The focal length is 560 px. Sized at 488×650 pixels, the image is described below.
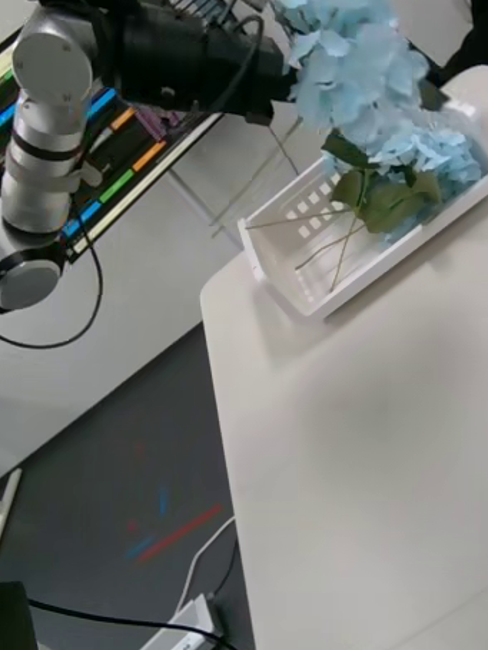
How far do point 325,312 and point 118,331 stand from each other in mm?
2174

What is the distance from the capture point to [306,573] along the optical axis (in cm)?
55.3

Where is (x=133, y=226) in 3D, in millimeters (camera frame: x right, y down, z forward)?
(-495, -443, 2556)

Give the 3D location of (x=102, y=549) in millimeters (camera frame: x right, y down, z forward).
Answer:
(-546, 865, 2195)

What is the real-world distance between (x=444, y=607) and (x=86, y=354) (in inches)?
102.70

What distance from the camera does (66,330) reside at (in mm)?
2773

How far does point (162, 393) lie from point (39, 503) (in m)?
0.829

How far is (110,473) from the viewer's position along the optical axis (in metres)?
2.538

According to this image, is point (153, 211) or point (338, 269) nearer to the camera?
point (338, 269)

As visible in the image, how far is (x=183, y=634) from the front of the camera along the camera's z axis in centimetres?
153.1

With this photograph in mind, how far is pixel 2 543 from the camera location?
9.109 ft

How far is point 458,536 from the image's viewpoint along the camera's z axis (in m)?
0.472

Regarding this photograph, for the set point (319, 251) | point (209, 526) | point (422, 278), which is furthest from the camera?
point (209, 526)

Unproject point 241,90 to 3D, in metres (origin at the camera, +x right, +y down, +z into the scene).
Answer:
(-0.002, -0.210, 0.502)

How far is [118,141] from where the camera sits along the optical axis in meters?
1.973

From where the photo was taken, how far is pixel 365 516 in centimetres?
55.0

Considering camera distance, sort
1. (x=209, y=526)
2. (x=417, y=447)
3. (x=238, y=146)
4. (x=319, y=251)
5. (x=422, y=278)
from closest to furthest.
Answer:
(x=417, y=447) → (x=422, y=278) → (x=319, y=251) → (x=209, y=526) → (x=238, y=146)

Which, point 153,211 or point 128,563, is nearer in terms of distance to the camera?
point 128,563

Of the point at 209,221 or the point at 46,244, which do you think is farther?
the point at 209,221

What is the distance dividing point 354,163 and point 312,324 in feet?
0.787

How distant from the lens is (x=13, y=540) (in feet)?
8.885

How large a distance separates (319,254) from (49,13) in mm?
580

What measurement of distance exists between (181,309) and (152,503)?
1008 millimetres
